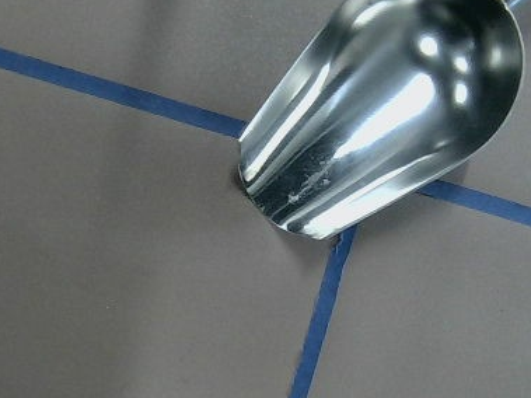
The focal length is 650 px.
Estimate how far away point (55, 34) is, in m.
0.338
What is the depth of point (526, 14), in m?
0.350
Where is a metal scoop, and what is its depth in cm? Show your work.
Location: (407, 83)
Edges: (333, 16), (488, 139)
Size in pixels = √((488 - 333)² + (139 - 16)²) = 198 px
True size ≈ 9.6 cm
Distance from the camera = focal length · true size / size in pixels = 650 · 9.6 / 198 = 31.5 cm
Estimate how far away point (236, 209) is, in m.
0.348
